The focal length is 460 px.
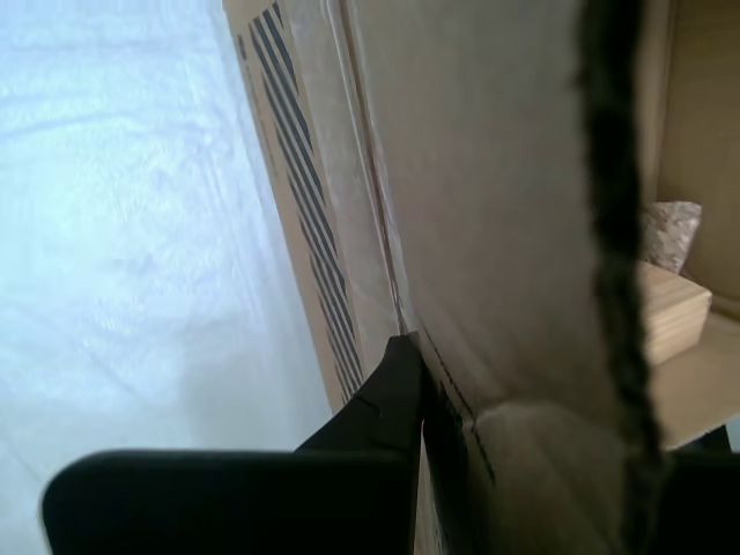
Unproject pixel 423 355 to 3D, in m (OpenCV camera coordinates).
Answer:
(0.009, 0.015, 0.092)

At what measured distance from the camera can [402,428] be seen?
6.2cm

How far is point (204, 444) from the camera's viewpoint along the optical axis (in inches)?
9.85

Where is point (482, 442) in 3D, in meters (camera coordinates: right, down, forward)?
(0.015, 0.023, 0.064)

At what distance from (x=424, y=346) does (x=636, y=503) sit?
2.35 inches

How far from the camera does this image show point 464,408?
7.3 centimetres

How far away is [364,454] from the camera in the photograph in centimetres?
3.5

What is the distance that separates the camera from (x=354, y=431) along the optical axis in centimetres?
6.1

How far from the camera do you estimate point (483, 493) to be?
0.210ft

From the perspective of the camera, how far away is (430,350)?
91mm

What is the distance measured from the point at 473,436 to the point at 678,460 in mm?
36

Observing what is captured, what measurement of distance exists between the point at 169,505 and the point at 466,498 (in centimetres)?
5.1

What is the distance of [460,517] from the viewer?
76 mm

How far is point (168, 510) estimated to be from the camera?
1.38 inches

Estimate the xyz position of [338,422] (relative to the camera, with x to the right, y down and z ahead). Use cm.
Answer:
(-0.6, 2.0, 6.4)

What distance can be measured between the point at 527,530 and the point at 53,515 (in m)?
0.05

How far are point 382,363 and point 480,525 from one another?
3.2 centimetres
